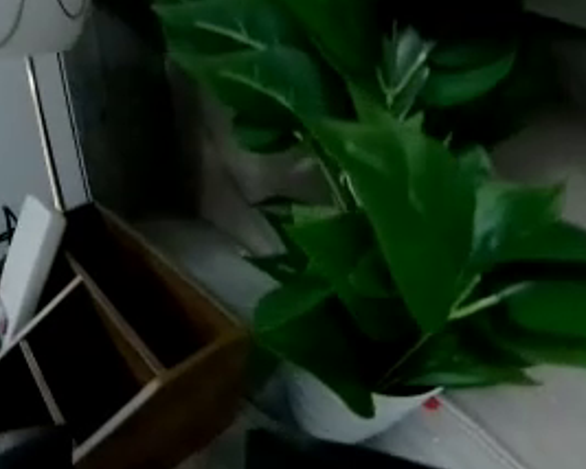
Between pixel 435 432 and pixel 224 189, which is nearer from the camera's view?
pixel 435 432

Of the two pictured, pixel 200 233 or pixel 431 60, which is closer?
pixel 431 60

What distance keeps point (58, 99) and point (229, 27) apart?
0.636 m

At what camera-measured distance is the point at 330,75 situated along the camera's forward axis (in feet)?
0.565

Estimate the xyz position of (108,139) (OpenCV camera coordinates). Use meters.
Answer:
(-0.256, -0.149, 0.424)

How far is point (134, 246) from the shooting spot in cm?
23.4

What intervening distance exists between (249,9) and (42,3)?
5.82 inches

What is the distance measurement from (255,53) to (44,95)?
652 mm

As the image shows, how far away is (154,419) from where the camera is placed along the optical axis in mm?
133

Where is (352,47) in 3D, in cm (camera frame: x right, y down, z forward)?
(3.3, -9.0, 16.1)

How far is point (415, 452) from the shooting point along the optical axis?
217mm

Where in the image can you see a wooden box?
(124, 358)

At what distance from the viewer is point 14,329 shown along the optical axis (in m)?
0.178

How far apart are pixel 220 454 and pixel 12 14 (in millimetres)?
329

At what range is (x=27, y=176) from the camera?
22.66 inches

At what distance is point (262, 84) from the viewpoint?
6.62 inches

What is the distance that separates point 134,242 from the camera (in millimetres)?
233

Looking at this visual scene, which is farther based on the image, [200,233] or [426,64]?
[200,233]
